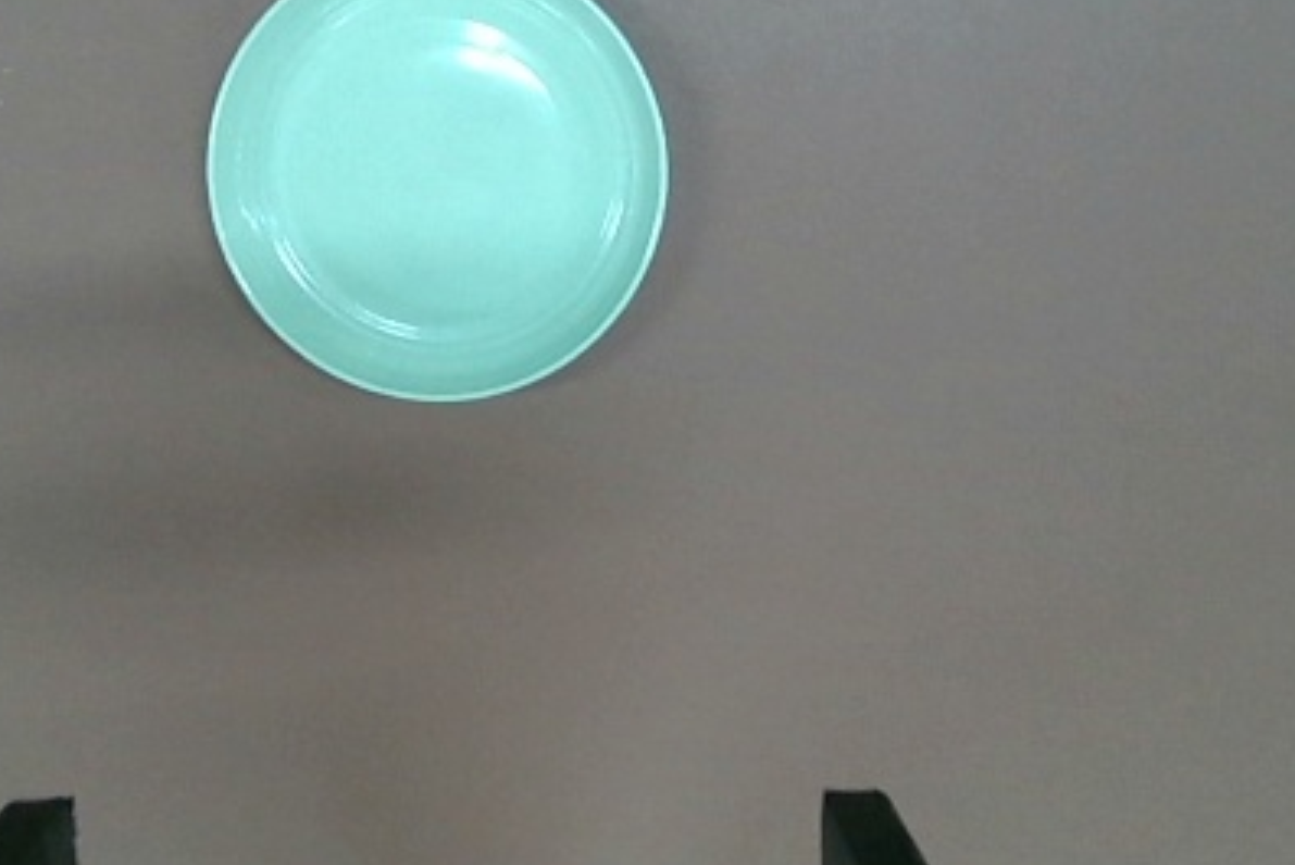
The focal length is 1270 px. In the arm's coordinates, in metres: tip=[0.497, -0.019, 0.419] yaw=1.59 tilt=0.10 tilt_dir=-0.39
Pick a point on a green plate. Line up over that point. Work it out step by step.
Green plate: at (441, 171)
Spot straight below the gripper: (536, 298)
Error right in the image: about -0.042 m
Error up in the image: about 0.057 m
Image right, in the arm's axes = (cos(yaw), sin(yaw)) = (cos(1.59), sin(1.59)) = (-0.019, 1.000)
Image up, in the arm's axes = (-sin(yaw), cos(yaw)) = (-1.000, -0.019)
Move = error right * image right + error up * image up = -0.042 * (-0.019, 1.000) + 0.057 * (-1.000, -0.019) = (-0.056, -0.043) m
Goal = tip + move = (0.497, -0.019) + (-0.056, -0.043) = (0.441, -0.062) m
Length of the move = sqrt((-0.056)^2 + (-0.043)^2) = 0.071 m
Lined up before the move (within 0.02 m)? 0.071 >= 0.02, so no
